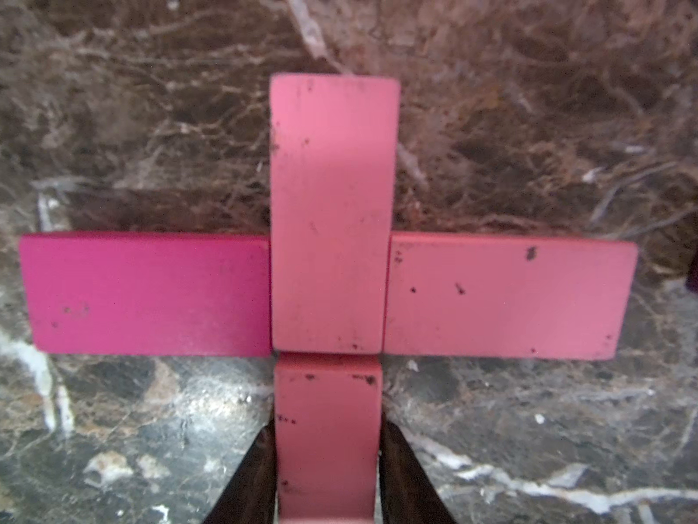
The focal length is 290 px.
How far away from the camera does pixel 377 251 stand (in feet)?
0.23

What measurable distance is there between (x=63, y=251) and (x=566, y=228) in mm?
133

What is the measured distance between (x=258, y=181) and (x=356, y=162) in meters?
0.03

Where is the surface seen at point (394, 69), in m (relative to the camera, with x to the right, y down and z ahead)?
(0.011, -0.047, 0.079)

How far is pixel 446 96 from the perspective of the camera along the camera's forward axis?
0.08 meters

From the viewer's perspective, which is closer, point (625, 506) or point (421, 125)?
point (421, 125)

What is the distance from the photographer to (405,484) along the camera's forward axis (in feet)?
0.23

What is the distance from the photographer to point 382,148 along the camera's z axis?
68 mm

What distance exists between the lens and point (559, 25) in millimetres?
81

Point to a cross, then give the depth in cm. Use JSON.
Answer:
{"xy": [147, 294], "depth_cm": 6.9}

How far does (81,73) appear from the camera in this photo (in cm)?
7.2

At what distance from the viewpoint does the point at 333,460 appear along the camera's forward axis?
0.08 meters

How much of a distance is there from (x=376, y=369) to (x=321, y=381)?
0.01m

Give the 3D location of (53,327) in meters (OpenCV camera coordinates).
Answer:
(-0.075, 0.015, 0.068)

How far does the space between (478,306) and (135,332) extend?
0.285 feet

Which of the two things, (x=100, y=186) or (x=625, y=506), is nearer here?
(x=100, y=186)

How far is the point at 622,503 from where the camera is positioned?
11.0 cm
